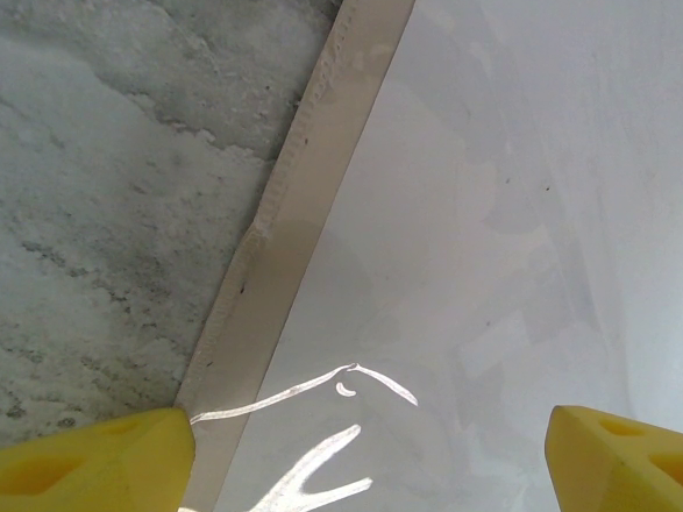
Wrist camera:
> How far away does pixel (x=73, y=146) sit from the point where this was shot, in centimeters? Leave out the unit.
7.6
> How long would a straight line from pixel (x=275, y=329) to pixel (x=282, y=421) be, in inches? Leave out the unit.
0.9
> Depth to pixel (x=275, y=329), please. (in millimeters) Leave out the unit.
99
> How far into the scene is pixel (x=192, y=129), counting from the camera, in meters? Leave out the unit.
0.083
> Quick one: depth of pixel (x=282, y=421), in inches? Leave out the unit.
4.1
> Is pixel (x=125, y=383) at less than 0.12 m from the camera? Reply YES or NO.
YES.
